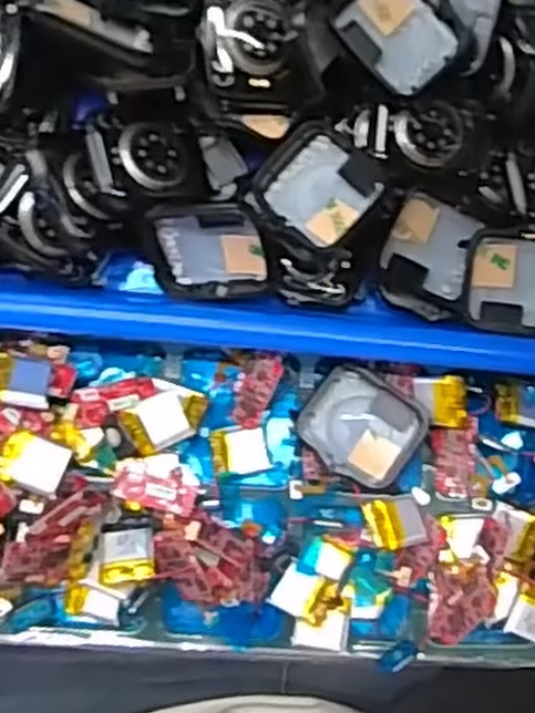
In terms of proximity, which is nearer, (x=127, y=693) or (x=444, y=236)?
(x=444, y=236)

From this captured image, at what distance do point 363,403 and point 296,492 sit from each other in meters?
0.04

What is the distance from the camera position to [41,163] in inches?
11.91

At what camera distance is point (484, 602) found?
307 mm

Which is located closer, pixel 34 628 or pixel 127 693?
pixel 34 628

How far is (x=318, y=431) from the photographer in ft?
1.07

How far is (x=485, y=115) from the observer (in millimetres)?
317

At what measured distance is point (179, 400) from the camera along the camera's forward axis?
325 mm

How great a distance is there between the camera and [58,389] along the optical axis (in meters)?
0.32

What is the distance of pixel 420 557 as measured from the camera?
32.4cm

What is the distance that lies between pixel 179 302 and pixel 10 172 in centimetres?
7.0

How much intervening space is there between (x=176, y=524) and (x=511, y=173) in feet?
0.57

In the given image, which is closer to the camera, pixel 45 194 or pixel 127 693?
pixel 45 194

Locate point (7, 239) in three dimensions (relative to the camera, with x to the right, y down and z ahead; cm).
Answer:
(-8.5, -3.8, 30.8)

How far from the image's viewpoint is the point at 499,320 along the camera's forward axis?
1.041 feet

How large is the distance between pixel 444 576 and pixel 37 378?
0.537ft

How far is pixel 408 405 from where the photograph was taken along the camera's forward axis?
1.079ft

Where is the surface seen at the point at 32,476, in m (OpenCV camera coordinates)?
(-0.080, 0.042, 0.314)

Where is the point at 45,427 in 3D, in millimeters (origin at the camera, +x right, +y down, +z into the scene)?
(-77, 26, 322)

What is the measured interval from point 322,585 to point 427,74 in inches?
7.22

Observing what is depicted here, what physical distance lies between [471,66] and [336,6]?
50 millimetres
